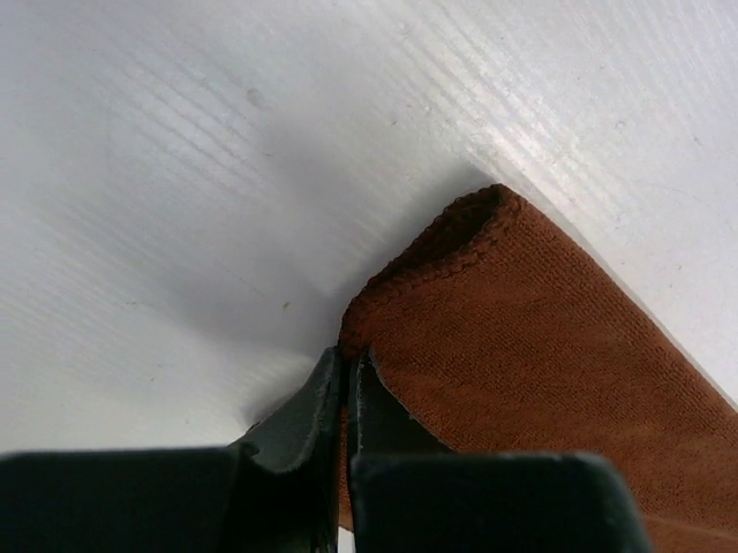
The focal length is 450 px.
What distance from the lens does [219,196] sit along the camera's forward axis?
0.124 m

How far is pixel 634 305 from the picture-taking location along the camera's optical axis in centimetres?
14.6

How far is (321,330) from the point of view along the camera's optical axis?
147mm

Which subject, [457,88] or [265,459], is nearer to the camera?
[265,459]

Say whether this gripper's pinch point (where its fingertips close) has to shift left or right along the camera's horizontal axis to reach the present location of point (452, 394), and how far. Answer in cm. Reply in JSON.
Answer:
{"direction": "right", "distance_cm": 3.5}

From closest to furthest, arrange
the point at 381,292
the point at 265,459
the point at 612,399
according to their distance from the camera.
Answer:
the point at 265,459
the point at 381,292
the point at 612,399

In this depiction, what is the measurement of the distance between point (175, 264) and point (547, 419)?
0.139 metres

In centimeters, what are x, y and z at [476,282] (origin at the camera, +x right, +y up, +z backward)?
(3.0, -0.1, -13.5)

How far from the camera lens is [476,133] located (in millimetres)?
122

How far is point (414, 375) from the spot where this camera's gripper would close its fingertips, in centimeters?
2.2

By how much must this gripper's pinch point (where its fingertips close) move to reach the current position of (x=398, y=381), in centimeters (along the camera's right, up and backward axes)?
(1.5, -1.0, -0.3)

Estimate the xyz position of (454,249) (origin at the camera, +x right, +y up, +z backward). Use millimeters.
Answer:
(23, 9, -133)

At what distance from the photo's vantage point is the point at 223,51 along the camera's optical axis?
0.108m

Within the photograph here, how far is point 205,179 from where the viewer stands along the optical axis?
122mm

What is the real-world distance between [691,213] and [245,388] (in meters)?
0.157

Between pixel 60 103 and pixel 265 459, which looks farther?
pixel 60 103

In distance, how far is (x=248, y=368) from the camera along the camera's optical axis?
15.2cm

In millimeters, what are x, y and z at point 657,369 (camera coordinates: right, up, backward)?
(99, -31, -156)

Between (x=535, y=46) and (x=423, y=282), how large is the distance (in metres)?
0.069

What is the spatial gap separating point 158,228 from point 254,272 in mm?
29

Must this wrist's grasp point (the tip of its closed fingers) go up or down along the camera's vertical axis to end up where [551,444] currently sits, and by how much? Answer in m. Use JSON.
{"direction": "down", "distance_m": 0.039}

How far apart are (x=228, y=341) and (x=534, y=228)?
101mm

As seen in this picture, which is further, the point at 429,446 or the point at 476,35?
the point at 476,35

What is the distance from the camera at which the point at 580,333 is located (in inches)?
5.80

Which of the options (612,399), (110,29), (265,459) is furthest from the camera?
(612,399)

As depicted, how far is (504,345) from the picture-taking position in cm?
14.8

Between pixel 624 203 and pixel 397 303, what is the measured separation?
0.076 m
